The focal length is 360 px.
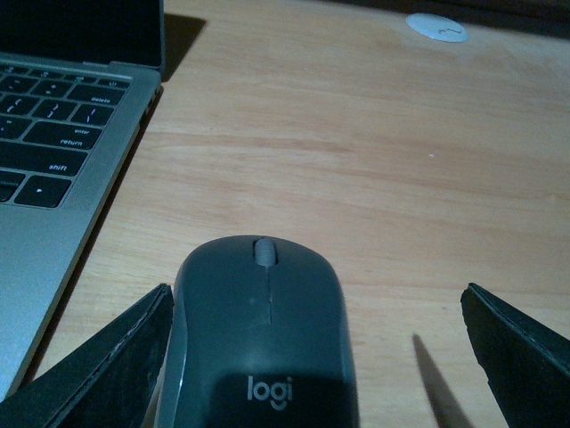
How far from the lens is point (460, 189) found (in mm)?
209

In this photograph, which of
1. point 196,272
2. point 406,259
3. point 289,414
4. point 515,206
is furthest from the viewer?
point 515,206

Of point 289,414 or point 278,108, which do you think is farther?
point 278,108

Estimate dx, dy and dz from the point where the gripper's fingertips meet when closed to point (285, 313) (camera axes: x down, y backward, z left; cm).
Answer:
(0.5, -0.1, 0.8)

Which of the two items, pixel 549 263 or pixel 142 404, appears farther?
pixel 549 263

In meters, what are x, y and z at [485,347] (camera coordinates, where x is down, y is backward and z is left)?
(0.033, -0.090, -0.051)

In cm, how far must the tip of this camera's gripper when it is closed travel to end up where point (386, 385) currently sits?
5.6

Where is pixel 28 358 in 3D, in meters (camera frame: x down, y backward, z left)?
(0.043, -0.107, 0.079)

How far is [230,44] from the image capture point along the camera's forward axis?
0.285 metres

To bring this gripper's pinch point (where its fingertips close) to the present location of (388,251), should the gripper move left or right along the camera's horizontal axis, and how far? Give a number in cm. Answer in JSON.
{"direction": "right", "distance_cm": 4.2}

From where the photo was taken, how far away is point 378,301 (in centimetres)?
15.1

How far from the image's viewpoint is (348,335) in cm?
10.9

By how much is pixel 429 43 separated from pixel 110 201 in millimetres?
332

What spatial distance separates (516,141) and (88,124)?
0.902 feet

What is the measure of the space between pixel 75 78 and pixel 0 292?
0.454 feet

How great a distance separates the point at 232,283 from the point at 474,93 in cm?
28.0

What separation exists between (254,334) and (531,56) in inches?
16.55

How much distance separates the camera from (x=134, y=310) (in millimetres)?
86

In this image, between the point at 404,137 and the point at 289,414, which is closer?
the point at 289,414

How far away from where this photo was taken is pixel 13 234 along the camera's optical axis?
0.130 metres

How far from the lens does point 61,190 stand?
5.77 inches

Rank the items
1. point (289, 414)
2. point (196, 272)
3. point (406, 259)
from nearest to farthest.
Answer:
1. point (289, 414)
2. point (196, 272)
3. point (406, 259)

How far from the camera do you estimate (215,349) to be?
0.090 metres

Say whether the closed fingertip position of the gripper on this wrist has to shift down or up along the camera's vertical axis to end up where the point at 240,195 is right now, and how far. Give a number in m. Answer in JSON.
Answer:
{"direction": "up", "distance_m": 0.034}

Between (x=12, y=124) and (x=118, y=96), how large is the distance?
5.2 centimetres

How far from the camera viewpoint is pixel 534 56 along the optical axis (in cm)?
36.1

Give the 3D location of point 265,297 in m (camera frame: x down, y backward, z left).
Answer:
(0.023, -0.104, 0.006)
